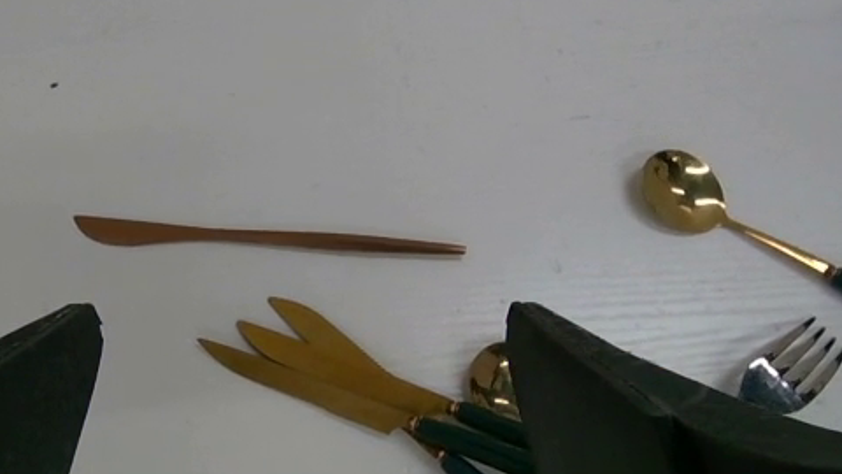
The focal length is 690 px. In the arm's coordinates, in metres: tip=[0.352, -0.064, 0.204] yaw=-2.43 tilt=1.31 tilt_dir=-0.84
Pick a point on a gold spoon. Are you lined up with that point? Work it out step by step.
Gold spoon: at (686, 193)
Spot straight below the gripper: (346, 442)
Error right in the picture ≈ 0.170 m
Error up in the picture ≈ 0.111 m
Picture right, in the arm's axes = (cos(yaw), sin(yaw)) = (cos(-2.43), sin(-2.43)) = (-0.757, -0.653)
Picture up, in the arm's axes = (-sin(yaw), cos(yaw)) = (0.653, -0.757)
Move = error right × picture right + error up × picture up = 0.170 × (-0.757, -0.653) + 0.111 × (0.653, -0.757) = (-0.056, -0.195) m
Goal = tip + move = (0.352, -0.064) + (-0.056, -0.195) = (0.296, -0.259) m
Distance to move = √((-0.056)² + (-0.195)²) = 0.203 m
Lined up (within 0.02 m)? 0.203 ≥ 0.02, so no
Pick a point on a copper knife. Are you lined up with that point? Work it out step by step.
Copper knife: at (267, 237)
Spot straight below the gripper: (346, 442)
Error right in the picture ≈ -0.040 m
Error up in the picture ≈ 0.104 m
Picture right, in the arm's axes = (cos(yaw), sin(yaw)) = (cos(-2.43), sin(-2.43)) = (-0.757, -0.653)
Picture up, in the arm's axes = (-sin(yaw), cos(yaw)) = (0.653, -0.757)
Move = error right × picture right + error up × picture up = -0.040 × (-0.757, -0.653) + 0.104 × (0.653, -0.757) = (0.098, -0.053) m
Goal = tip + move = (0.352, -0.064) + (0.098, -0.053) = (0.450, -0.117) m
Distance to move = √(0.098² + (-0.053)²) = 0.111 m
Lined up (within 0.02 m)? 0.111 ≥ 0.02, so no
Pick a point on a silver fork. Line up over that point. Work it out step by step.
Silver fork: at (790, 373)
Spot straight below the gripper: (346, 442)
Error right in the picture ≈ 0.202 m
Error up in the picture ≈ 0.024 m
Picture right, in the arm's axes = (cos(yaw), sin(yaw)) = (cos(-2.43), sin(-2.43)) = (-0.757, -0.653)
Picture up, in the arm's axes = (-sin(yaw), cos(yaw)) = (0.653, -0.757)
Move = error right × picture right + error up × picture up = 0.202 × (-0.757, -0.653) + 0.024 × (0.653, -0.757) = (-0.137, -0.150) m
Goal = tip + move = (0.352, -0.064) + (-0.137, -0.150) = (0.215, -0.214) m
Distance to move = √((-0.137)² + (-0.150)²) = 0.203 m
Lined up already (within 0.02 m)? 0.203 ≥ 0.02, so no
